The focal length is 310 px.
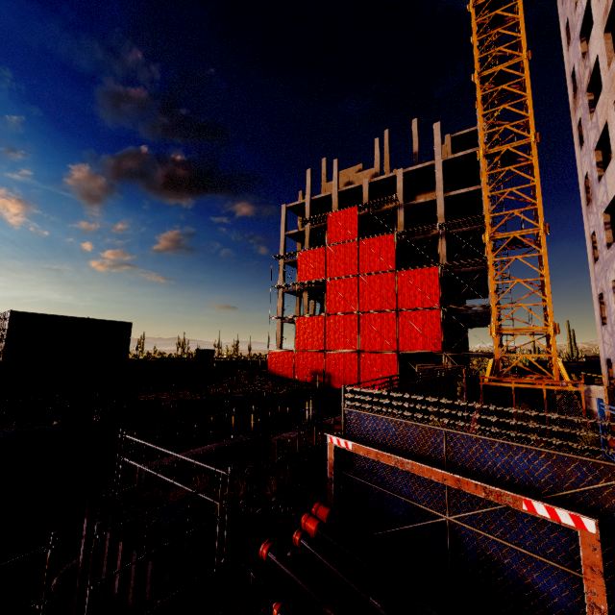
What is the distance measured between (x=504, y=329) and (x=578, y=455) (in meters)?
14.5

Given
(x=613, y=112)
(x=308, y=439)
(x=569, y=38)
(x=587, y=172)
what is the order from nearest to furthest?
1. (x=308, y=439)
2. (x=613, y=112)
3. (x=587, y=172)
4. (x=569, y=38)

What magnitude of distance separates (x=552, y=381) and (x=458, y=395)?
735 cm

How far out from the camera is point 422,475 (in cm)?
414

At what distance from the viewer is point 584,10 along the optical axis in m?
18.1

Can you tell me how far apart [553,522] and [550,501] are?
493 millimetres

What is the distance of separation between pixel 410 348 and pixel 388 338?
227 centimetres

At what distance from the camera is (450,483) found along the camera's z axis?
3.85 m

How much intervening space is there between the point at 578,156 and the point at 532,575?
92.4ft

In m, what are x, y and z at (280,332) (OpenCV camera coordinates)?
(-3.31, 2.96, 37.16)

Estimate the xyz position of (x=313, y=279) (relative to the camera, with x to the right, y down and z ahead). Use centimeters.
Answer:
(72, -329, 3569)

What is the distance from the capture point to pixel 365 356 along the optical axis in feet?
102

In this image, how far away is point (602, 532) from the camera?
3.02 meters

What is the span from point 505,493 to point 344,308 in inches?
1171

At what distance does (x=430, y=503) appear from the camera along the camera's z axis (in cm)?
434

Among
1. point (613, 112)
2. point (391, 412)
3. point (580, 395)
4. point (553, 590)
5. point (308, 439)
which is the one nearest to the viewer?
point (553, 590)

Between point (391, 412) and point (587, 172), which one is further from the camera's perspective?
point (587, 172)

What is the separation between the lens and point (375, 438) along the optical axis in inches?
206

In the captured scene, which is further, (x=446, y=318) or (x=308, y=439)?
(x=446, y=318)

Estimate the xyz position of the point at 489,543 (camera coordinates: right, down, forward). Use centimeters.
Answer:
(222, 288, 375)

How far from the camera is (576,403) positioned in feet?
43.0

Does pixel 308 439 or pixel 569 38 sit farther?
pixel 569 38

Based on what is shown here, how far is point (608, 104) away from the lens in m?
15.5
